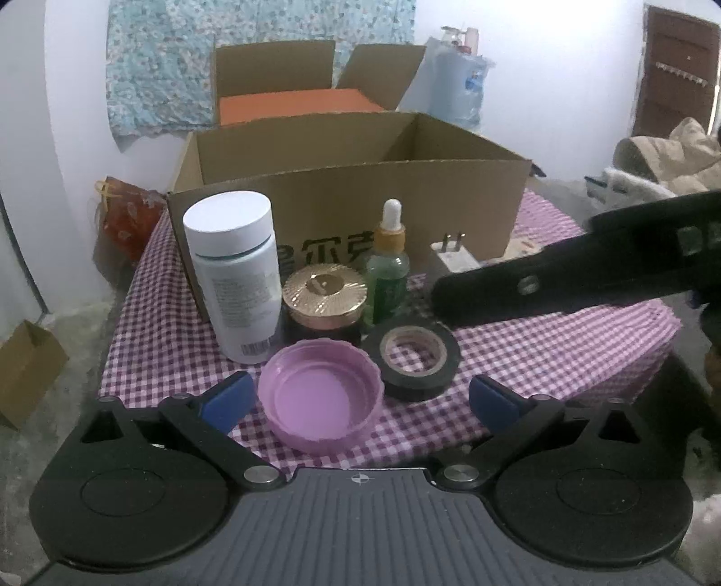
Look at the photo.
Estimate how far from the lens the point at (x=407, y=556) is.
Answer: approx. 4.0 centimeters
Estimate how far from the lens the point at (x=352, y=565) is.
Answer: approx. 3.8 centimeters
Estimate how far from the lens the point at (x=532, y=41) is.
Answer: approx. 135.1 centimeters
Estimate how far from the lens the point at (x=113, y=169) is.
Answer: approx. 99.9 centimeters
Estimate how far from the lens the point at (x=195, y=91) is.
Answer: approx. 106.1 centimeters
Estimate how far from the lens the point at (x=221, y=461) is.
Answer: approx. 6.2 centimeters
